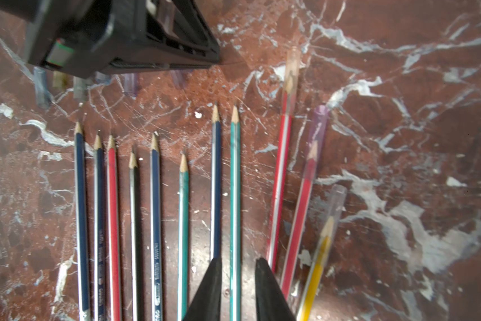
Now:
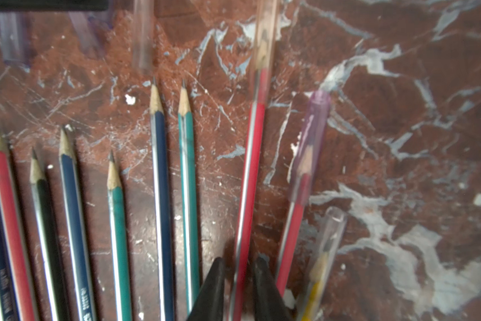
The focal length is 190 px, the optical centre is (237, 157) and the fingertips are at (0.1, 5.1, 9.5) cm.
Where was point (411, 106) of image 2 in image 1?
[391, 115]
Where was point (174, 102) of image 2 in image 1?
[227, 116]
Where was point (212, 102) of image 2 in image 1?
[252, 115]
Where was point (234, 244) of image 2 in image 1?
[265, 214]
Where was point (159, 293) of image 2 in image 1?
[209, 250]
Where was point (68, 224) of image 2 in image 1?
[151, 196]
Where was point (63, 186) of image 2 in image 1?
[150, 170]
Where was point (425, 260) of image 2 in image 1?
[413, 228]
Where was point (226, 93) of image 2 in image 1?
[262, 109]
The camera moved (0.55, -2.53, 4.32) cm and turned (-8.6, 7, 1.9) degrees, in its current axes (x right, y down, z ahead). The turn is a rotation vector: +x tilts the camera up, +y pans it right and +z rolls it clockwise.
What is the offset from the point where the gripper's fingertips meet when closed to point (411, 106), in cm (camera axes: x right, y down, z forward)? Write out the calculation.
Match in image 1: (391, 115)
Lens distortion: small
Corrected for the turn = (391, 115) rotated by (8.6, -7, -1.9) degrees = (360, 84)
Parallax in x = 360 - 411 = -51 px
Pixels from centre = 360 - 237 = 123 px
Depth = (focal length * move right - pixels from centre * move ahead) / parallax = (190 * 0.55 - 123 * 4.32) / (-51) = (104.5 - 531.36) / (-51) = -426.86 / (-51) = 8.4 cm
Right of the camera: about 7.7 cm
Down from the camera: about -2.1 cm
From the fingertips = (right, down, depth) - fingertips = (7.7, -2.1, 8.4) - (0.1, 5.1, 9.5) = (7.6, -7.2, -1.1) cm
Between the fingers? no
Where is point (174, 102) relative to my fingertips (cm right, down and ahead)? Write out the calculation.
Match in image 1: (227, 116)
Lens distortion: small
Corrected for the turn = (227, 116) rotated by (8.6, -7, -1.9) degrees = (200, 85)
Parallax in x = 200 - 174 = 26 px
Pixels from centre = 200 - 237 = -37 px
Depth = (focal length * move right - pixels from centre * move ahead) / parallax = (190 * 0.55 - (-37) * 4.32) / 26 = (104.5 - (-159.84)) / 26 = 264.34 / 26 = 10.2 cm
Right of the camera: about -3.4 cm
Down from the camera: about -2.8 cm
From the fingertips = (right, down, depth) - fingertips = (-3.4, -2.8, 10.2) - (0.1, 5.1, 9.5) = (-3.5, -7.9, 0.7) cm
Between the fingers? no
